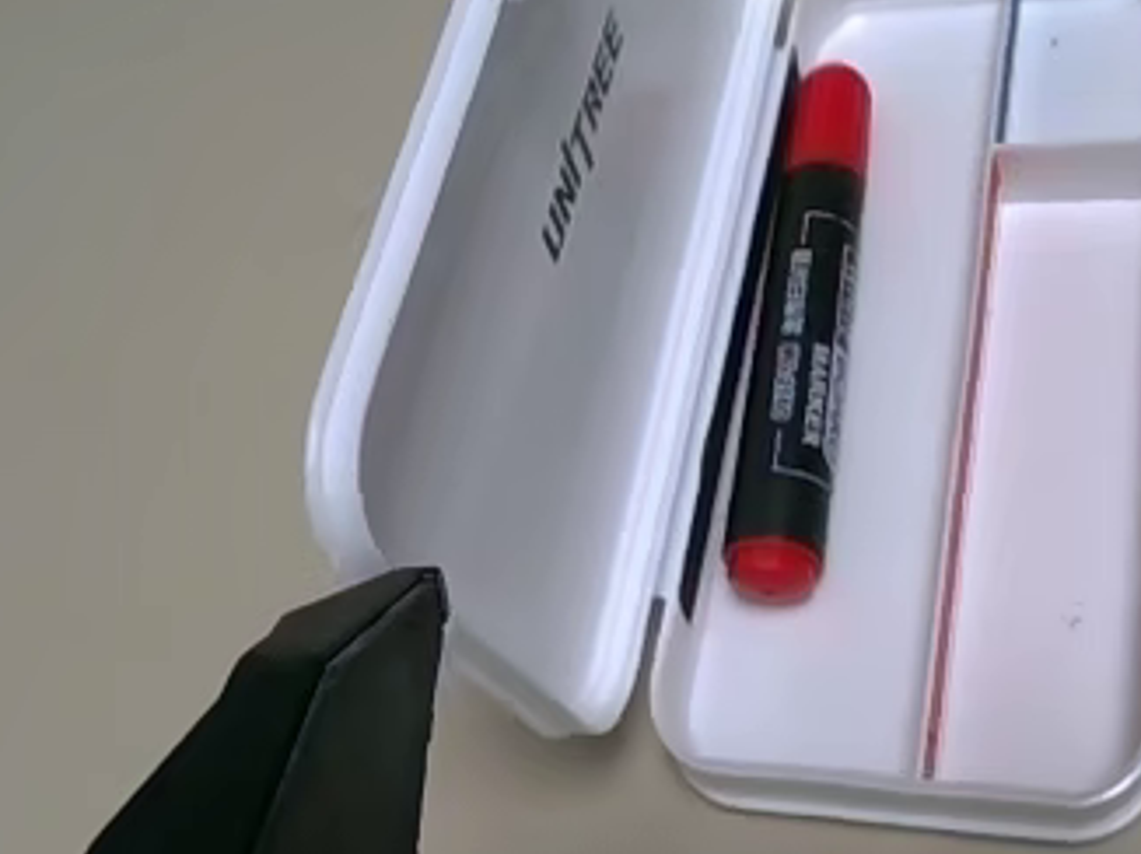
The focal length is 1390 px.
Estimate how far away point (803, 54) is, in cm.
31.3
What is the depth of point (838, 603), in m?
0.249
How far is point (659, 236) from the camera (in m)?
0.266
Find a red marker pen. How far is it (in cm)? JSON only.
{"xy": [796, 383], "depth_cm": 25.9}
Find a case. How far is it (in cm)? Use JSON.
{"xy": [540, 341], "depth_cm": 22.5}
